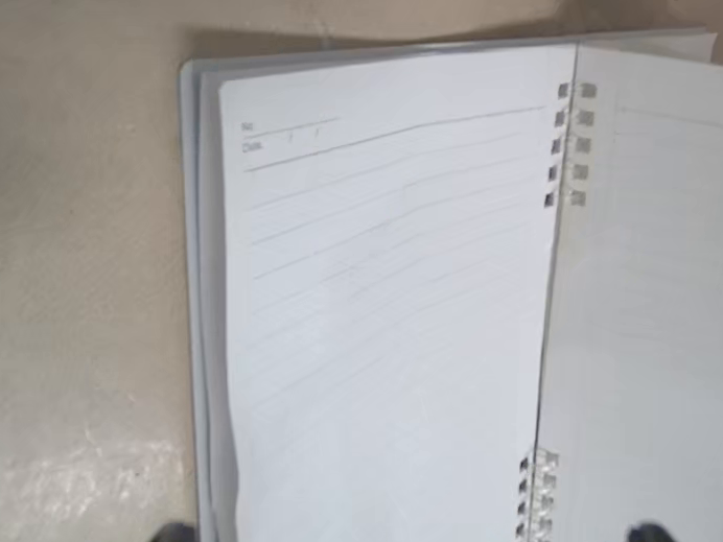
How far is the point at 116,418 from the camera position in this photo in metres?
0.154

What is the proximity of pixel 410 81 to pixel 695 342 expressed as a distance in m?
0.139

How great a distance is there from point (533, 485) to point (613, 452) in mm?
39

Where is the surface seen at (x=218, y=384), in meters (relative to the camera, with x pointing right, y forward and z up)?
(-0.032, 0.170, -0.023)

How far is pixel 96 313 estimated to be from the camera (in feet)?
0.474

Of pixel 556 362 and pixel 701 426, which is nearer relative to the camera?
pixel 701 426

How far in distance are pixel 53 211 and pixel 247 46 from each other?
0.162ft

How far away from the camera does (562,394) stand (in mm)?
280

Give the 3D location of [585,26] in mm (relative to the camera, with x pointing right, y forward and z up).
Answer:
(82, 240, 83)

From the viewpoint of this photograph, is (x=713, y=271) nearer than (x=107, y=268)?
No

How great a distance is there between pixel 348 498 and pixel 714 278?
0.137 meters

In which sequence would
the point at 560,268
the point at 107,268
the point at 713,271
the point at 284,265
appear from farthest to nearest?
the point at 560,268 > the point at 713,271 > the point at 284,265 > the point at 107,268

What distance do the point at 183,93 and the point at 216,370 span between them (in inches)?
2.37

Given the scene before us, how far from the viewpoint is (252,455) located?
0.603ft

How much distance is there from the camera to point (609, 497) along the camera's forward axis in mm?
284

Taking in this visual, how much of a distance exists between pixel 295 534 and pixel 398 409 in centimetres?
4.3

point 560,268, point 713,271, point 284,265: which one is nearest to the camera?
point 284,265

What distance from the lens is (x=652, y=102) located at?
22.9 cm

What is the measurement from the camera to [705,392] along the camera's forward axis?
245 millimetres

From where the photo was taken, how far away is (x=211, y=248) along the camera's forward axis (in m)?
0.158

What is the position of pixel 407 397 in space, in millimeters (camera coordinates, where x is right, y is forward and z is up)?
(15, 222, -35)

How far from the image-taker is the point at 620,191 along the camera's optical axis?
24.4 cm

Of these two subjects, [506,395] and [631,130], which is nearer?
[631,130]
